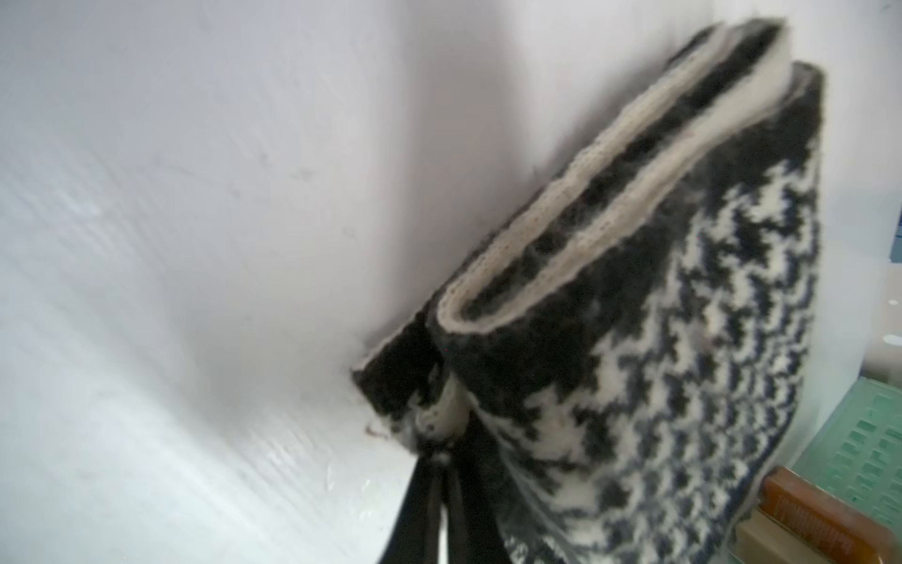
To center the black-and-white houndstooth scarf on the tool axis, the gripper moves 5.4 centimeters right and 5.7 centimeters up.
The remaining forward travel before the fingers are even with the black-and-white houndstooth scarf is 1.7 centimeters.
